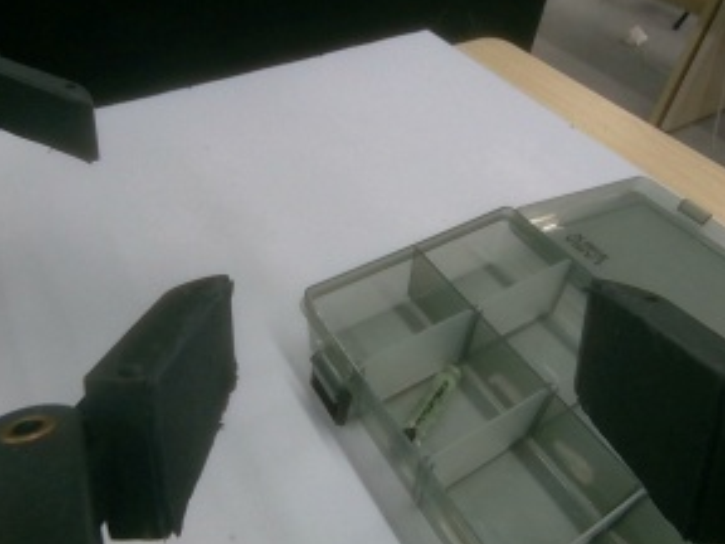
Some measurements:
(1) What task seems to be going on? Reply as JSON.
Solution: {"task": "placing an item in or taking it from a compartment box"}
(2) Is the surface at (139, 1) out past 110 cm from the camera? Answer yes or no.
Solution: no
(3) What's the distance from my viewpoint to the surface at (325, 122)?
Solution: The depth is 43.7 cm.
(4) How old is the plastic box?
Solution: Can't tell from the photo.
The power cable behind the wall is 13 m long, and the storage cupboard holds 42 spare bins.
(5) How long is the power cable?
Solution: 13 m
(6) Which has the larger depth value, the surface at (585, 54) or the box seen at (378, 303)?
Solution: The farther one is the surface at (585, 54).
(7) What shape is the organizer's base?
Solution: The organizer's base is rectangular.
